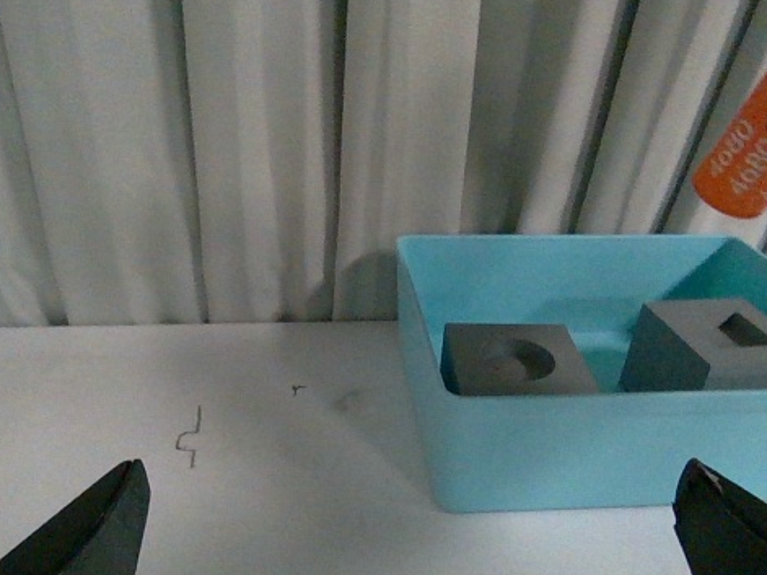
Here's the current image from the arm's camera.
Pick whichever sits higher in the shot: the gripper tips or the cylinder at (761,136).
the cylinder at (761,136)
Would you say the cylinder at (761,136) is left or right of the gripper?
right
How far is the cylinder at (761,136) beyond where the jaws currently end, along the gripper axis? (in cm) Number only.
21.4
